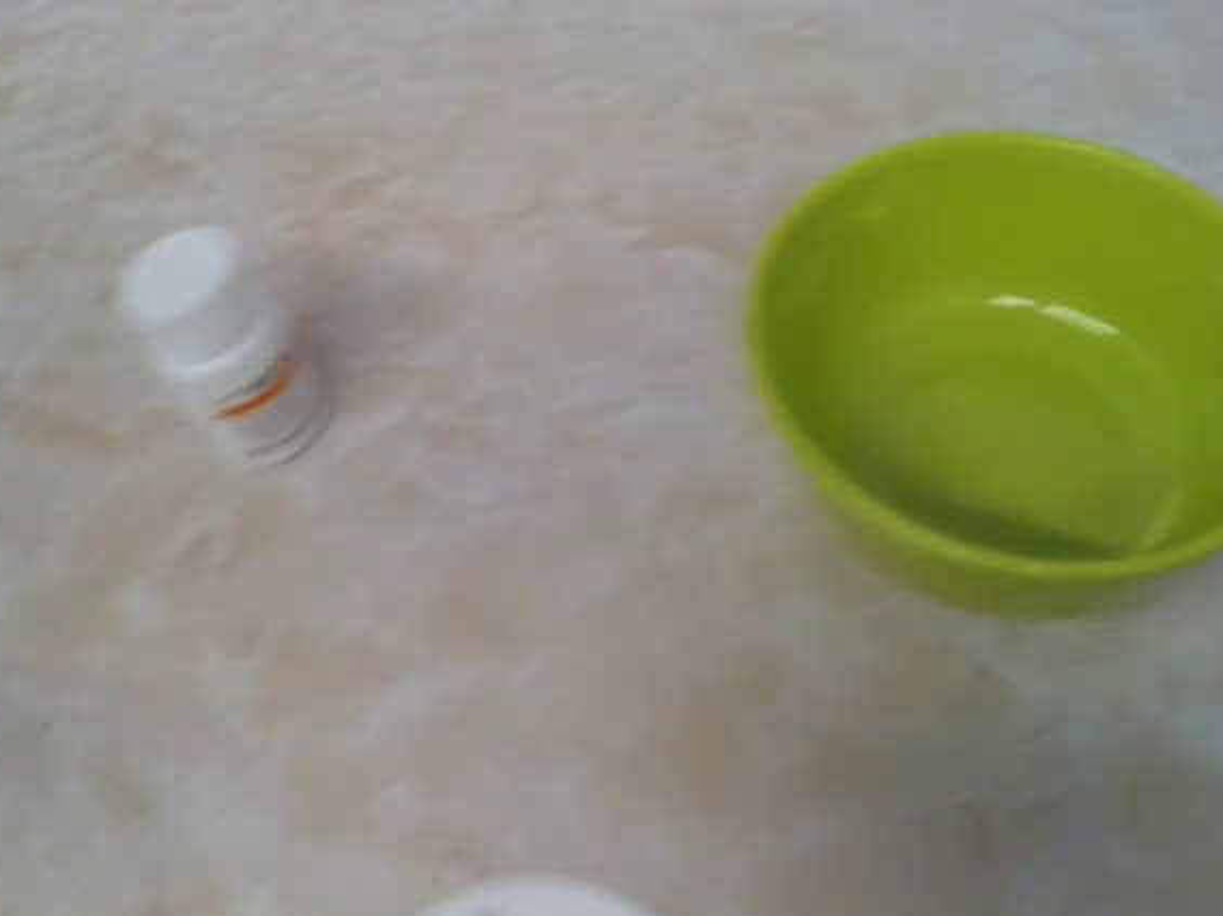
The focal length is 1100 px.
> What's the straight distance from the small white bottle @ 211,323 over to the bowl @ 994,317, in centimeters?
18.1
> What's the small white bottle @ 211,323's width, in centimeters?
3.2
> What's the real length of the small white bottle @ 211,323, longest dimension, in centimeters?
6.4
